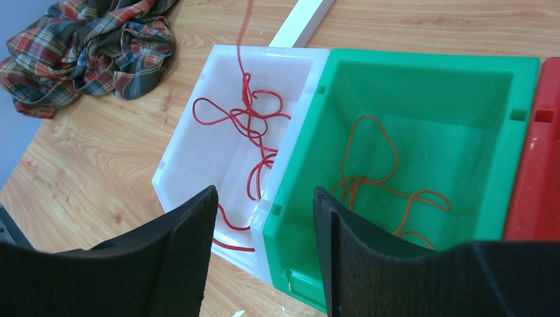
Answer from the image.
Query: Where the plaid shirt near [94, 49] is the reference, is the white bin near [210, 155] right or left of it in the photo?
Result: right
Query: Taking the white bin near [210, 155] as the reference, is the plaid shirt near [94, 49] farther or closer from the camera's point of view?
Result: farther
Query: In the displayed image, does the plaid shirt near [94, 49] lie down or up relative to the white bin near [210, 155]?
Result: up
